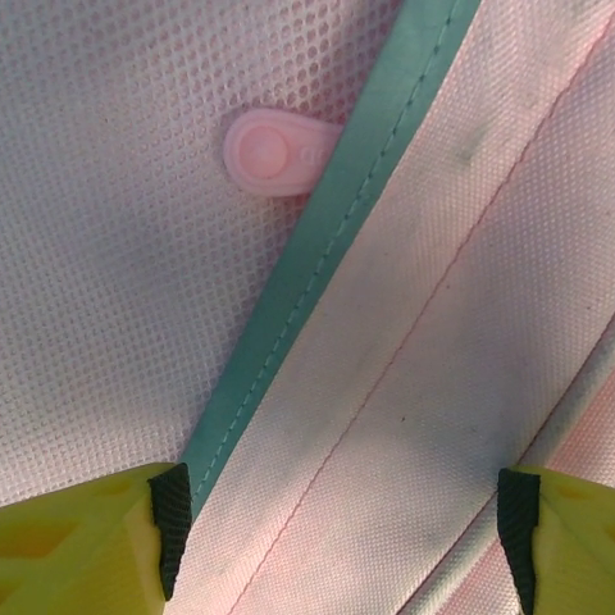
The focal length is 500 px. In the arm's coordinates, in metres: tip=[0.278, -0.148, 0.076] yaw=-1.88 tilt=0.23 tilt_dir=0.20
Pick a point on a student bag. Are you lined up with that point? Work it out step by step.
Student bag: pixel (80, 256)
Spot straight below the gripper: (348, 453)
Offset right in the picture ≈ -0.050 m
Offset up in the picture ≈ 0.042 m
Picture right, in the arm's axes = (cos(yaw), sin(yaw)) = (cos(-1.88), sin(-1.88)) = (-0.304, -0.953)
Picture up, in the arm's axes = (-sin(yaw), cos(yaw)) = (0.953, -0.304)
Move = offset right × picture right + offset up × picture up = -0.050 × (-0.304, -0.953) + 0.042 × (0.953, -0.304) = (0.055, 0.035) m
Goal = tip + move = (0.278, -0.148) + (0.055, 0.035) = (0.333, -0.113) m
Distance to move = √(0.055² + 0.035²) = 0.065 m
Lined up (within 0.02 m)? 0.065 ≥ 0.02, so no
